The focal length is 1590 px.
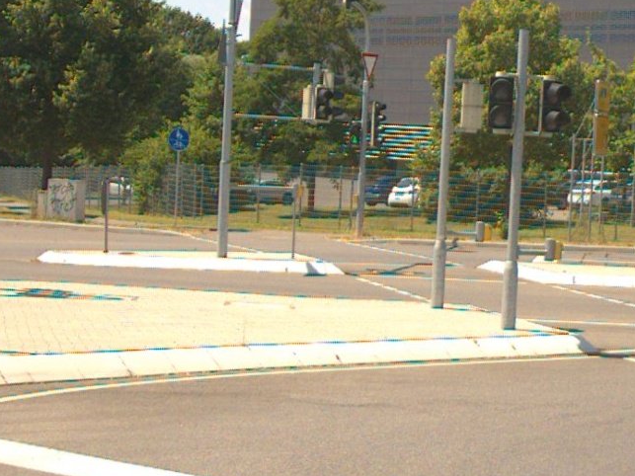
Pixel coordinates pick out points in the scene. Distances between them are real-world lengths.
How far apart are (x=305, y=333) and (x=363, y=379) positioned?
2.28 m

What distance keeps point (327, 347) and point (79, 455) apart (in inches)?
228

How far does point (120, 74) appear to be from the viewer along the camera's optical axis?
170 feet

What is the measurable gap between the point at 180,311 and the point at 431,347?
3117 millimetres

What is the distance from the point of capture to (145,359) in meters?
13.0

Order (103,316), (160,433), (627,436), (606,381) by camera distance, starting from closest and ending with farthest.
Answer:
(160,433) < (627,436) < (606,381) < (103,316)

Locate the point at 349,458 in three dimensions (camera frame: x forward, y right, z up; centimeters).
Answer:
(916, 19, -121)

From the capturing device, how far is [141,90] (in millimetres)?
51682

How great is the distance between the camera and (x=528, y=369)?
14930mm

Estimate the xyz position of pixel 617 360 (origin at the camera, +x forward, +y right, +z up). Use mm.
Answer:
(16182, 3065, -1195)

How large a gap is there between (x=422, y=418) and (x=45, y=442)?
293 cm

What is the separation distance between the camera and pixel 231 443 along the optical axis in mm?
9605

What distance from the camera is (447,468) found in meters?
9.10

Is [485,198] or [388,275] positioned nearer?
[388,275]

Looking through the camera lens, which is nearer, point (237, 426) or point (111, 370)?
point (237, 426)

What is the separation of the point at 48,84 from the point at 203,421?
41.1 metres

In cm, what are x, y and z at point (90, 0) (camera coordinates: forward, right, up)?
(5204, -737, 734)

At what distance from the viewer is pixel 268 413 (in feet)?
36.2

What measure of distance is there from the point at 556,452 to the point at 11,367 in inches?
172

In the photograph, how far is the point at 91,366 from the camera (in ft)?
41.1

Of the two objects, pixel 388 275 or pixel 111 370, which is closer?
pixel 111 370

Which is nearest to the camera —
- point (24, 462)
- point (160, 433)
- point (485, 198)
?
point (24, 462)

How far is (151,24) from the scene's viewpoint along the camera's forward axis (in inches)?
2092
